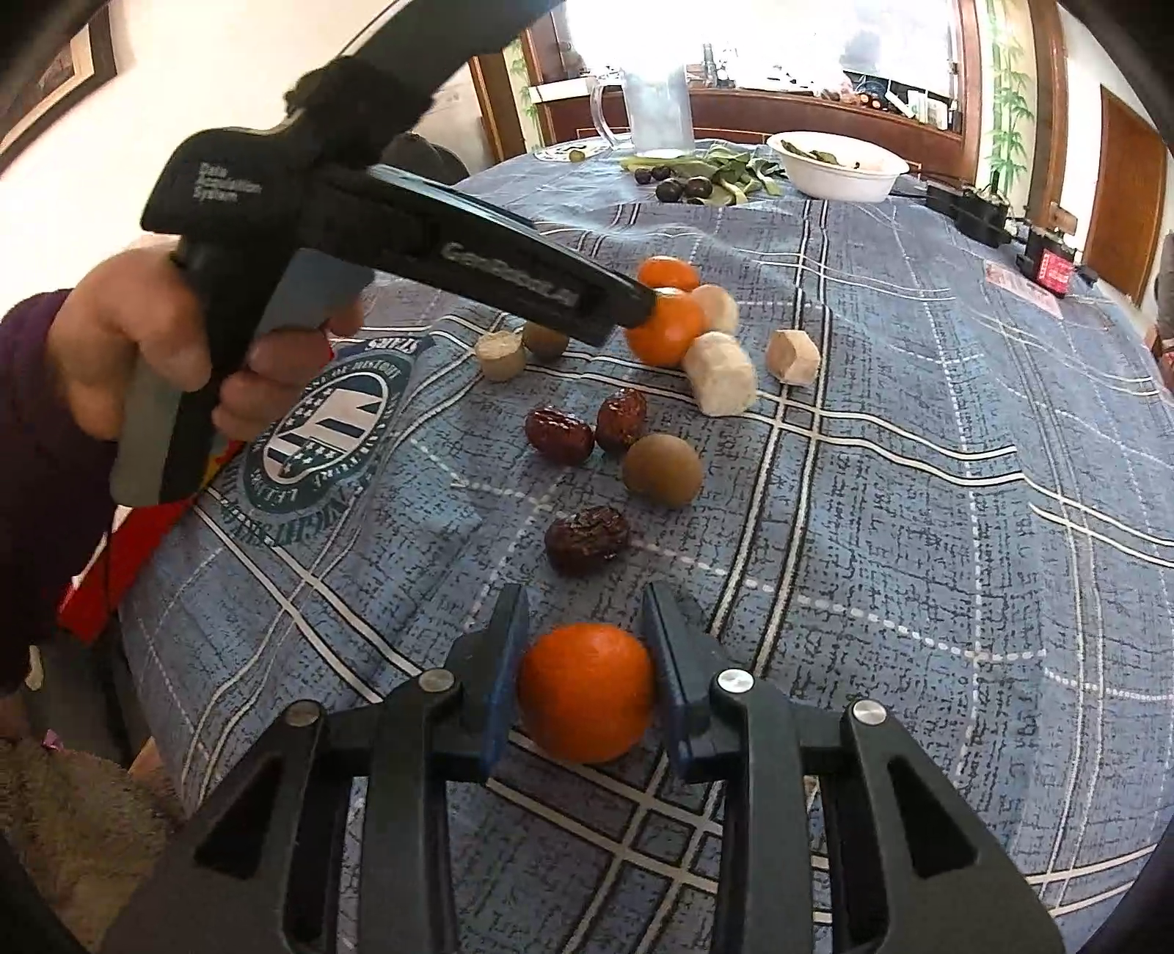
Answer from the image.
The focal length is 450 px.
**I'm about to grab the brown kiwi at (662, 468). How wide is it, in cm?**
2.6 cm

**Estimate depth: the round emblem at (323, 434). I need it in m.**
0.209 m

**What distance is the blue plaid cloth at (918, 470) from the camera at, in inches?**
5.3 in

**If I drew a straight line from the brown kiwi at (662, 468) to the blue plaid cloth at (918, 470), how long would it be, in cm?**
10.1 cm

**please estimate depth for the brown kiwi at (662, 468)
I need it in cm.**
13.7 cm

